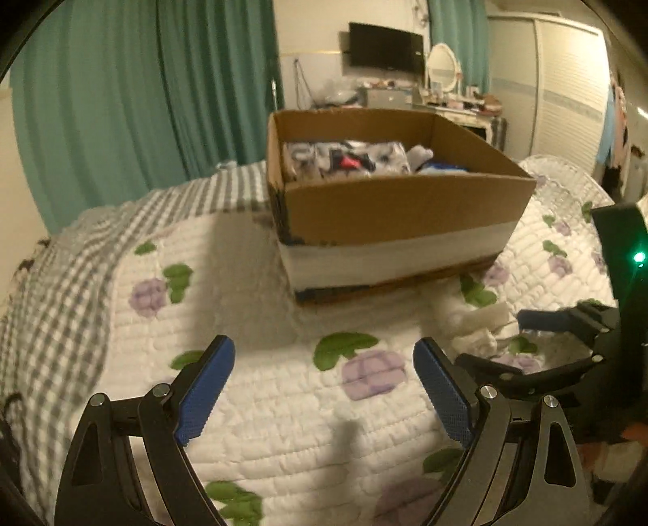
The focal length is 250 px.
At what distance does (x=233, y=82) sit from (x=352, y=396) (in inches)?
82.22

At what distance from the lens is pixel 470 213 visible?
0.15 metres

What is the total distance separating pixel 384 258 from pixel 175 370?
0.17 meters

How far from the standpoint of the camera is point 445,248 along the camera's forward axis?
0.17m

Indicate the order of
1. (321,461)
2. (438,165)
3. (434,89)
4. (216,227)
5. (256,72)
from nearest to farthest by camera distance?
(321,461)
(438,165)
(216,227)
(256,72)
(434,89)

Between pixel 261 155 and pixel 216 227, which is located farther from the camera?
pixel 261 155

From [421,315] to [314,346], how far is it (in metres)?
0.09

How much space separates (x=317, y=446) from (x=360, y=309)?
0.11 meters

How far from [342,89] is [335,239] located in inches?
73.58

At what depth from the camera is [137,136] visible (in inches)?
35.57

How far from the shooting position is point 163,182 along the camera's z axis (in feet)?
4.12

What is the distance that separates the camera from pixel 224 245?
232 mm

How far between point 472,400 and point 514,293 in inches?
7.64

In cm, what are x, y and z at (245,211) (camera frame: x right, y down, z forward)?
(-8.7, -7.0, 27.2)

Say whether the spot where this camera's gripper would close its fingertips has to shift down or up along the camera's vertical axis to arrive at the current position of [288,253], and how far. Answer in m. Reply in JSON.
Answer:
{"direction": "up", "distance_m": 0.046}

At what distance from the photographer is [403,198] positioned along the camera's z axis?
0.13 metres

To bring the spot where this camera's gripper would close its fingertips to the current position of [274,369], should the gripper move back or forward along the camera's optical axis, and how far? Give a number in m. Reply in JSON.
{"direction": "forward", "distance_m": 0.028}

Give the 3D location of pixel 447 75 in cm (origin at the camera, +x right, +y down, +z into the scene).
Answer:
(117.4, -183.5, 156.3)

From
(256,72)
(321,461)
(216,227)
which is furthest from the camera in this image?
(256,72)

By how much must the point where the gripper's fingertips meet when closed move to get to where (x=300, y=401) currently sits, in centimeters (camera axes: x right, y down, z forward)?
(-1.3, 4.7, 1.2)

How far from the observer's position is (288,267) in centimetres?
15.7

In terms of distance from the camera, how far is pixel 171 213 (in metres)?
0.29

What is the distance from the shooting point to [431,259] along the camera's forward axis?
0.575 feet

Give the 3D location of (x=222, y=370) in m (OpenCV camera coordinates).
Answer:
(-0.042, 0.041, 0.094)

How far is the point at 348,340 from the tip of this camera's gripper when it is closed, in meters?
0.06

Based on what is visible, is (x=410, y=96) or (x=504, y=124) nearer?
(x=410, y=96)

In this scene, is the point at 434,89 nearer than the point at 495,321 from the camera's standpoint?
No
